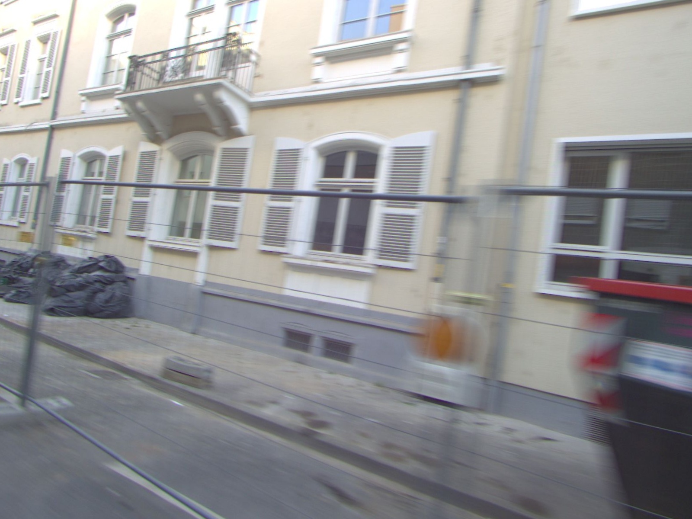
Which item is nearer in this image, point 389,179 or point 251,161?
point 389,179

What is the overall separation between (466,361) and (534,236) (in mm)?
1989

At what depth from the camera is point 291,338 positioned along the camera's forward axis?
7.84 meters

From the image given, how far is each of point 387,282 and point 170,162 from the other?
629 centimetres

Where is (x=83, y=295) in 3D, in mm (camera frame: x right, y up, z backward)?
(-5660, -749, -8988)

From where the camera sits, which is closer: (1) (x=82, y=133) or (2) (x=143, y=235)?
(2) (x=143, y=235)

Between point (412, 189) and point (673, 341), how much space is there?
4944mm

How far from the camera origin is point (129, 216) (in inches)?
407

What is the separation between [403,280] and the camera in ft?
22.7

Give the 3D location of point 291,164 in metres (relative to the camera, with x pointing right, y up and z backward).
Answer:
(-1.06, 1.75, -8.21)

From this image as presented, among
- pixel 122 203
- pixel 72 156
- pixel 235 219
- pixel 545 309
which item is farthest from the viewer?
pixel 72 156

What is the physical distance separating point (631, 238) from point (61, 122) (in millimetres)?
15968

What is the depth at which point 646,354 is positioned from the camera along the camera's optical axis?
2475mm

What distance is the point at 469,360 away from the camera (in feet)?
20.5

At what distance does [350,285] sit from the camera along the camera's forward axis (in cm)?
733

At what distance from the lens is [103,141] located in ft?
37.7

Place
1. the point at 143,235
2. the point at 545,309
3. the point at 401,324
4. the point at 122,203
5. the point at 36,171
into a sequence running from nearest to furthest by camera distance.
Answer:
the point at 545,309 < the point at 401,324 < the point at 143,235 < the point at 122,203 < the point at 36,171

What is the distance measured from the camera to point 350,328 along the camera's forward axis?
7198 mm

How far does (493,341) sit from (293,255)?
149 inches

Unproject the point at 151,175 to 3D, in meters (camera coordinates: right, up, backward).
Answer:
(-4.67, 1.92, -10.13)

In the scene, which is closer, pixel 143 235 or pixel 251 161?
pixel 251 161

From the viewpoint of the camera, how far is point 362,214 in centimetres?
1458

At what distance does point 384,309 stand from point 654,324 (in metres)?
4.69
